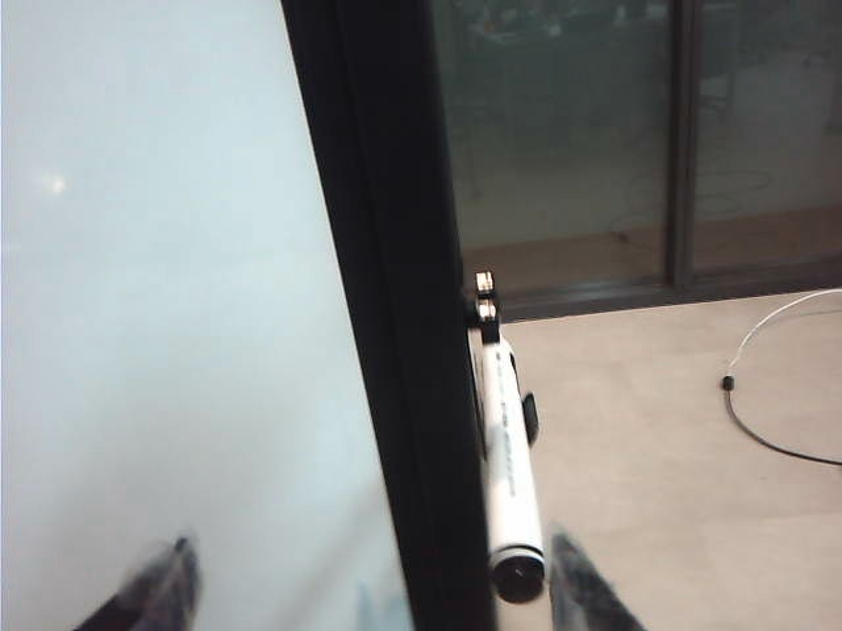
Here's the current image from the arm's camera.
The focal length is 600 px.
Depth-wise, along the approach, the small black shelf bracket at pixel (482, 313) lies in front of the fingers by 9.6 centimetres.
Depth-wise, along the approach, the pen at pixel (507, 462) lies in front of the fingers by 7.7 centimetres.
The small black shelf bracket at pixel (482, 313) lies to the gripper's right.
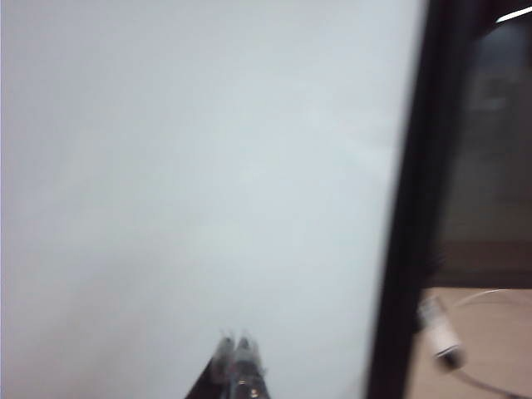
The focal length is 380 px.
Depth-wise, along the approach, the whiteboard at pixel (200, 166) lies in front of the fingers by 22.0 centimetres.
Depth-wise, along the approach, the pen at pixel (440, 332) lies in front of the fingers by 14.5 centimetres.
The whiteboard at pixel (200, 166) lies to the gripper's left.
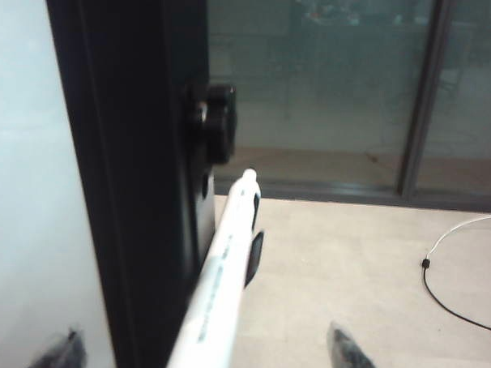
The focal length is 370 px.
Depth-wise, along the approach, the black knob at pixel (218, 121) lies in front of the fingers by 3.2 centimetres.
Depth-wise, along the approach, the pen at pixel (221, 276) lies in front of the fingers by 2.2 centimetres.
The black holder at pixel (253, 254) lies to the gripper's right.
